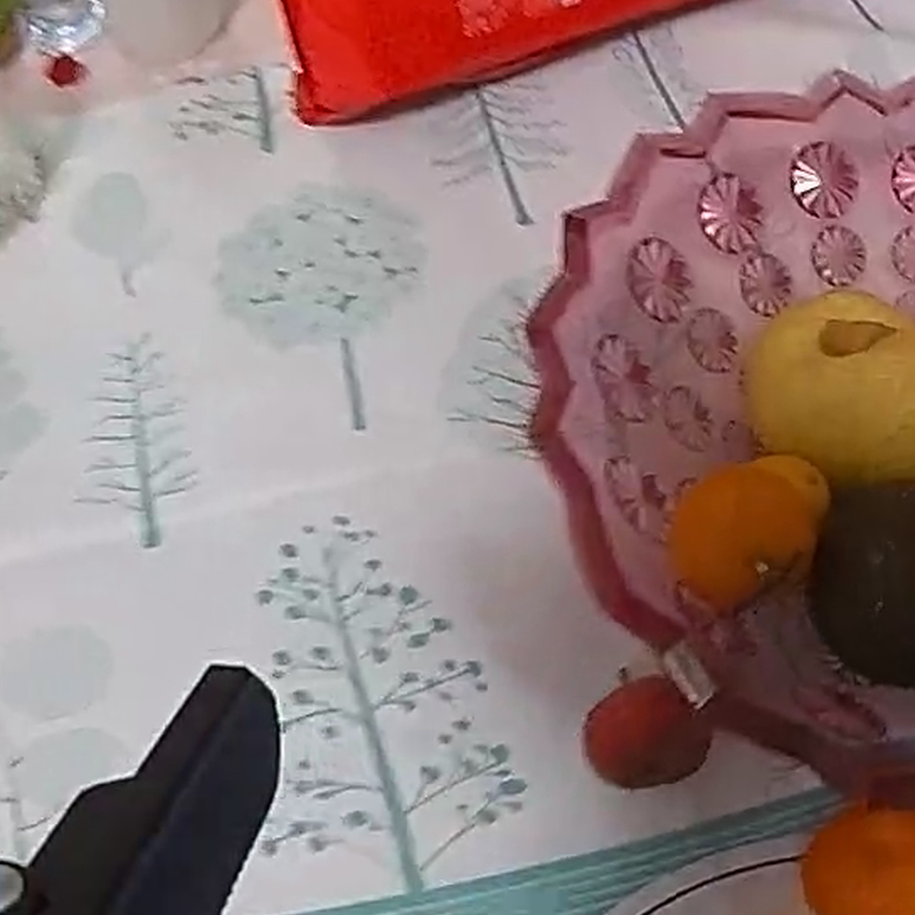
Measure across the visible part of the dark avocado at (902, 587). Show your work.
Real size ≈ 5.6 cm
Edge pixels: (902, 485), (902, 685)
Apparent size = 685 − 485 = 200 px
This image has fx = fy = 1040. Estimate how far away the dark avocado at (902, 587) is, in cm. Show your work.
Depth = focal length × real size ÷ apparent size = 1040 × 5.6 ÷ 200 = 29.1 cm
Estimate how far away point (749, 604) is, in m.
0.276
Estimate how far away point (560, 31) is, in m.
0.447
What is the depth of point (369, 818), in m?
0.292
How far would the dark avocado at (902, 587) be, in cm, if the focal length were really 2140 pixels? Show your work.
Depth = focal length × real size ÷ apparent size = 2140 × 5.6 ÷ 200 = 59.9 cm
